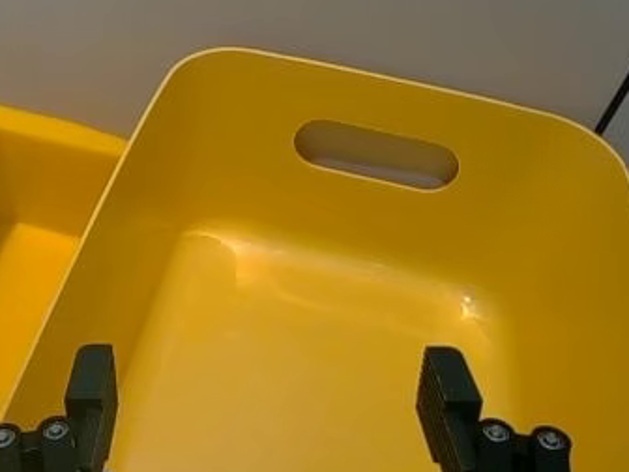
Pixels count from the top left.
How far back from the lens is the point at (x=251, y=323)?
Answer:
37.8 cm
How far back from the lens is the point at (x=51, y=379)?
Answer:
21.9 cm
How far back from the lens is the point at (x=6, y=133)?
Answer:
33.9 cm
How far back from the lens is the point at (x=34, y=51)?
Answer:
35.8 cm
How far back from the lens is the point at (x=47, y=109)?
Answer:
38.3 cm
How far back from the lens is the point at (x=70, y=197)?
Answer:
36.5 cm
